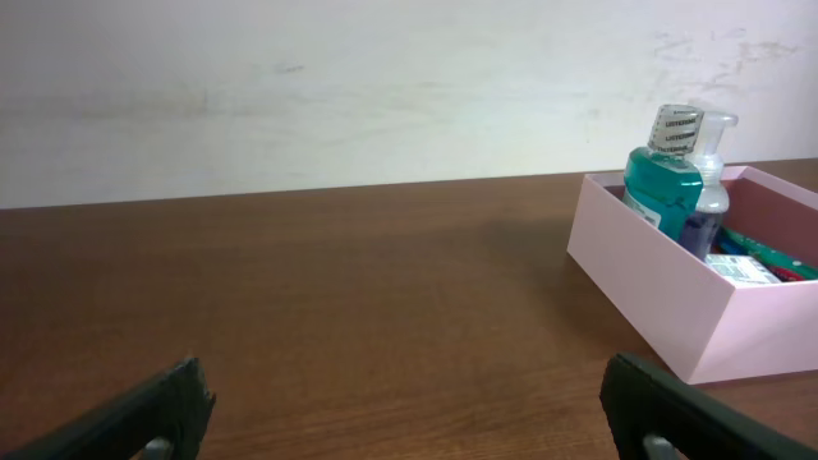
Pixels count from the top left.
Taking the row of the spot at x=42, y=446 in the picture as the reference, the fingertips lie above it.
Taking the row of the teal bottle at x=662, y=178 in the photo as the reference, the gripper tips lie below it.
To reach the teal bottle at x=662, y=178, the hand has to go right.
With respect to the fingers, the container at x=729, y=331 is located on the right.
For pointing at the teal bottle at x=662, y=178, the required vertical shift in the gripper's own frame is down.
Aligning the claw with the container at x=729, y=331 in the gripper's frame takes 21.7 centimetres to the right and 11.2 centimetres down.
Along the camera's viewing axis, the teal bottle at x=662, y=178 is 32.9 centimetres out.
